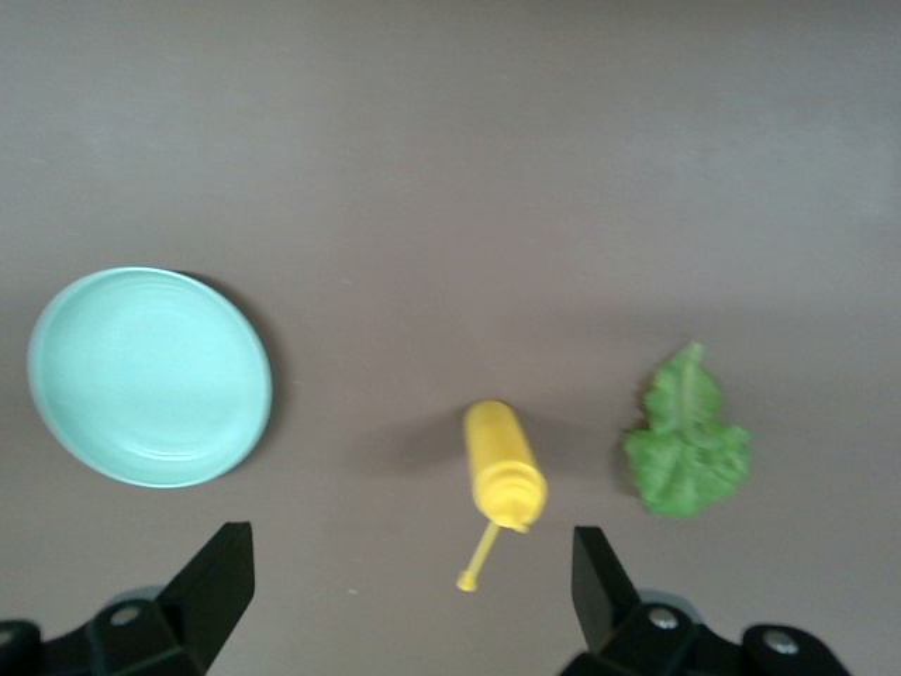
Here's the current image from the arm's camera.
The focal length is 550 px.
Is the leaf seen at x=690, y=461 sitting left or right of the fingertips?
1) right
2) left
1)
hey which is nearer the gripper tips, the mint-green plate seen at x=151, y=379 or the yellow squeeze bottle seen at x=508, y=482?
1) the yellow squeeze bottle
2) the mint-green plate
1)
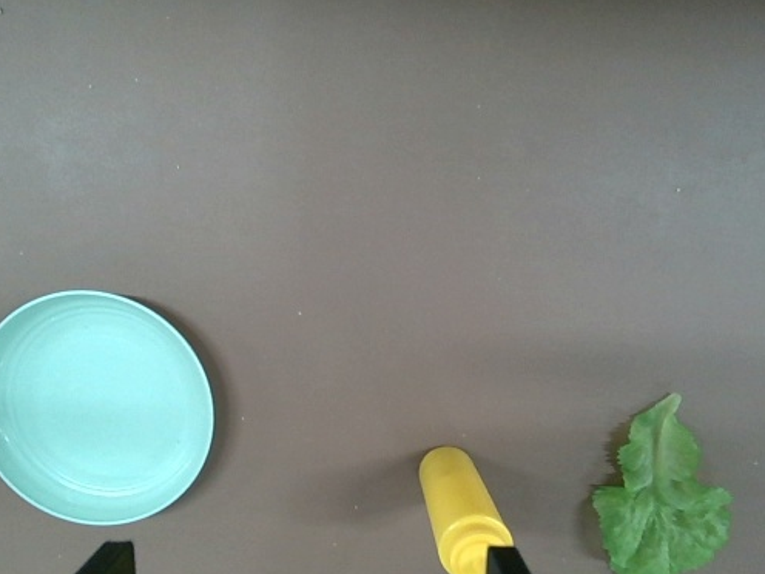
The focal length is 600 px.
Is the mint-green plate seen at x=93, y=409 sitting left or right of the fingertips?
1) right
2) left
2)
